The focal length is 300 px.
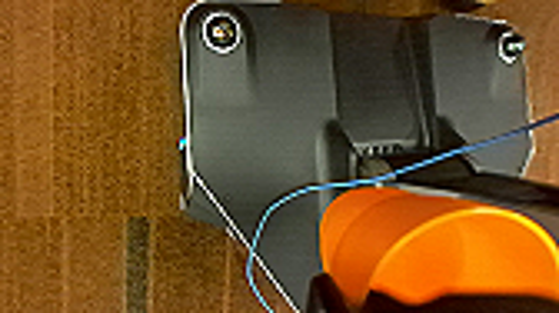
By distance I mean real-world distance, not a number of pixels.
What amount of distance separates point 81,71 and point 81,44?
0.177ft

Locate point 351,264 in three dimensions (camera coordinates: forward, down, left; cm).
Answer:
(15.2, 5.5, -3.6)

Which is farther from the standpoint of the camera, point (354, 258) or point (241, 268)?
point (241, 268)

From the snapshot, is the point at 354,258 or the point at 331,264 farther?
the point at 331,264

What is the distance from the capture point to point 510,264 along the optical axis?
0.150 metres

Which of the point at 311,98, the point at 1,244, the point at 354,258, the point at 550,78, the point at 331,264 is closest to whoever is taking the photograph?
the point at 354,258

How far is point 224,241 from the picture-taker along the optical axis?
73.6cm

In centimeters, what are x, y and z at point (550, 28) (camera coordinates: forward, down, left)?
(99.0, -42.2, -89.1)

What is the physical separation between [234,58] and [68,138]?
0.435m

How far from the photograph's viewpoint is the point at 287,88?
1.492ft

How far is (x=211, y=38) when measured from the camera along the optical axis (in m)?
0.420

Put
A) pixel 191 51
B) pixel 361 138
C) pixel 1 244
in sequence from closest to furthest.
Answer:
pixel 191 51 → pixel 361 138 → pixel 1 244

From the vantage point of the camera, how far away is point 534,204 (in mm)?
258

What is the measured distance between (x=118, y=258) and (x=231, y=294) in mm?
279

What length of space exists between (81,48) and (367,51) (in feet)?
1.877

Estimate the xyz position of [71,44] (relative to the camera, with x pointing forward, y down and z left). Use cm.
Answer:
(61.7, -22.9, 42.5)

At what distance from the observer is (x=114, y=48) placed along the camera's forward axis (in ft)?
2.088

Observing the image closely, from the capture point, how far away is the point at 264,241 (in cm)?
44.1

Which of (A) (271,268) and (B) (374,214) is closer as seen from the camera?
(B) (374,214)

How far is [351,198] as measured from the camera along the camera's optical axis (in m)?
0.197

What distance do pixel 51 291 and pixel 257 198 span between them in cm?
55.4

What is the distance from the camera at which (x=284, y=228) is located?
0.446 metres

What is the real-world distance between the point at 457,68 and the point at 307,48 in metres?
0.287
